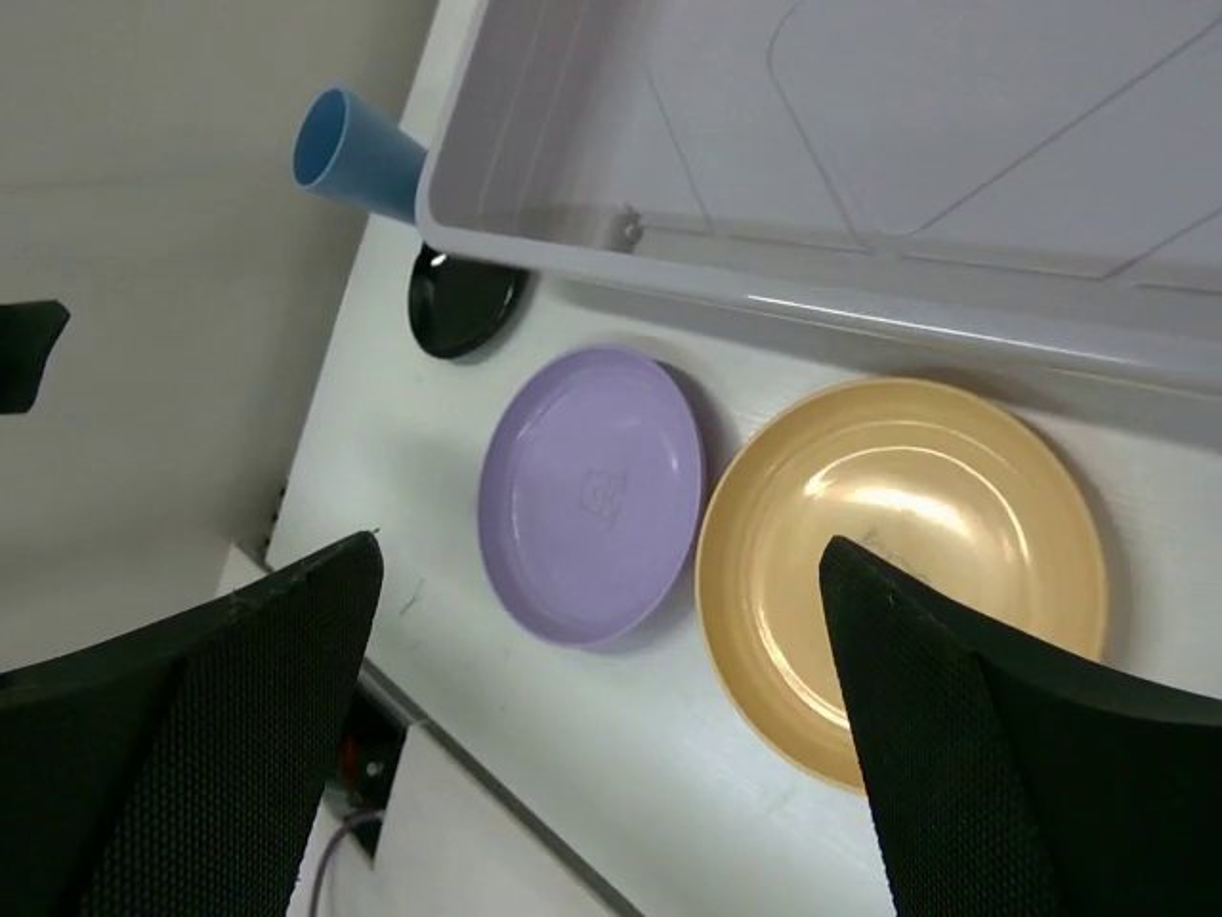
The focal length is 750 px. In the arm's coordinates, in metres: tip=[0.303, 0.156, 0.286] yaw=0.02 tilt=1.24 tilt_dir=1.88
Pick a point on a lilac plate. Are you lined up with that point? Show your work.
Lilac plate: at (592, 482)
Where the gripper would land if lowered straight down: (981, 611)
Offset right in the picture ≈ -0.242 m
Offset up in the picture ≈ 0.095 m
Picture right, in the arm's axes = (cos(yaw), sin(yaw)) = (cos(0.02), sin(0.02)) = (1.000, 0.020)
Picture up, in the arm's axes = (-sin(yaw), cos(yaw)) = (-0.020, 1.000)
Move = offset right × picture right + offset up × picture up = -0.242 × (1.000, 0.020) + 0.095 × (-0.020, 1.000) = (-0.244, 0.090) m
Target = tip + move = (0.303, 0.156) + (-0.244, 0.090) = (0.059, 0.246) m
Length of the move = √((-0.244)² + 0.090²) = 0.260 m
Lined up (within 0.02 m)? 0.260 ≥ 0.02, so no
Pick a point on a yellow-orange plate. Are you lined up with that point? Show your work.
Yellow-orange plate: at (905, 467)
Where the gripper would land if lowered straight down: (981, 611)
Offset right in the picture ≈ -0.028 m
Offset up in the picture ≈ 0.073 m
Picture right, in the arm's axes = (cos(yaw), sin(yaw)) = (cos(0.02), sin(0.02)) = (1.000, 0.020)
Picture up, in the arm's axes = (-sin(yaw), cos(yaw)) = (-0.020, 1.000)
Move = offset right × picture right + offset up × picture up = -0.028 × (1.000, 0.020) + 0.073 × (-0.020, 1.000) = (-0.029, 0.072) m
Target = tip + move = (0.303, 0.156) + (-0.029, 0.072) = (0.274, 0.228) m
Length of the move = √((-0.029)² + 0.072²) = 0.078 m
Lined up (within 0.02 m)? 0.078 ≥ 0.02, so no
